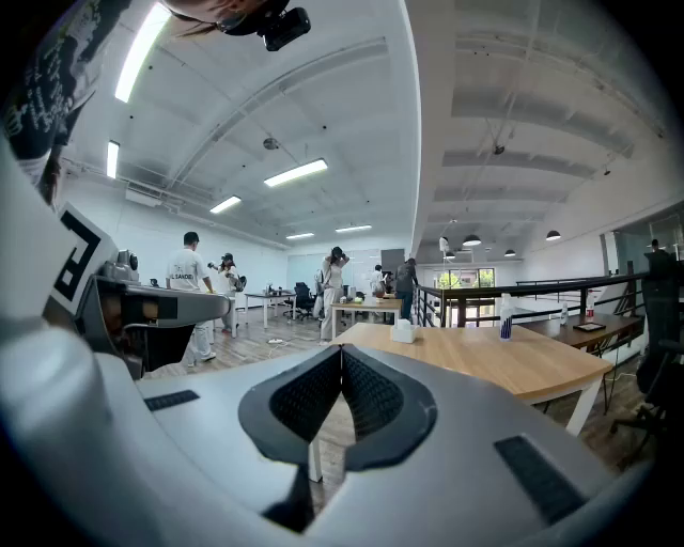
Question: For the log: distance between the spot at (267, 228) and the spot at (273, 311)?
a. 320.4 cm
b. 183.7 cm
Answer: a

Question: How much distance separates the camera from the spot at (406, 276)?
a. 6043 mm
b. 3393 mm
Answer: b

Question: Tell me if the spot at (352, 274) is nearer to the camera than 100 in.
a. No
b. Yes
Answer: a

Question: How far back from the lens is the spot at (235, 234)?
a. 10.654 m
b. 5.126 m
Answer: b

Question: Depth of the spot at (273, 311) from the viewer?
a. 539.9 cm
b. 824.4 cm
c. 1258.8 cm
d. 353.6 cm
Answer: a

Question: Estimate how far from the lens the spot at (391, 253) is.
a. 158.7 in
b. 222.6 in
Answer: b

